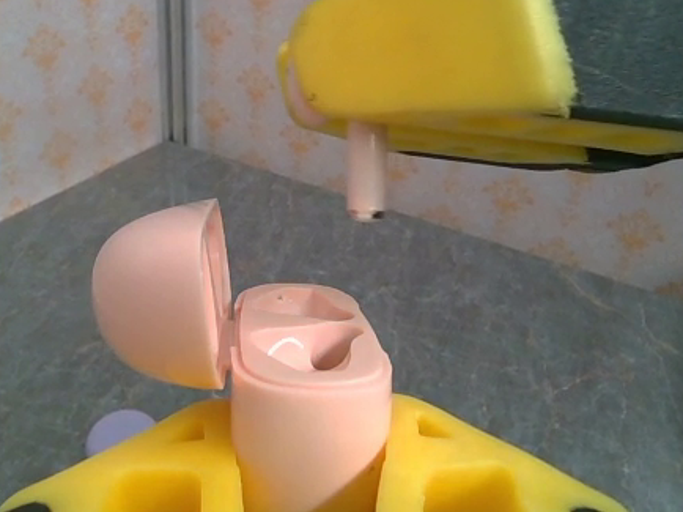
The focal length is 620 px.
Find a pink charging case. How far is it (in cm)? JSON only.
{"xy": [298, 347], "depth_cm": 8.2}
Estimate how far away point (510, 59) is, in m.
0.078
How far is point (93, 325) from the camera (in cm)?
53.6
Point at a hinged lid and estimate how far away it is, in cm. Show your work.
Position in the image: (161, 270)
Endpoints: (162, 211), (162, 380)
Apparent span = 380 - 211 = 169 px
Physical span: about 2.1 cm
Distance from the camera = focal length * physical span / apparent span = 620 * 2.1 / 169 = 7.7 cm
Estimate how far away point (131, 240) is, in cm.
7.7
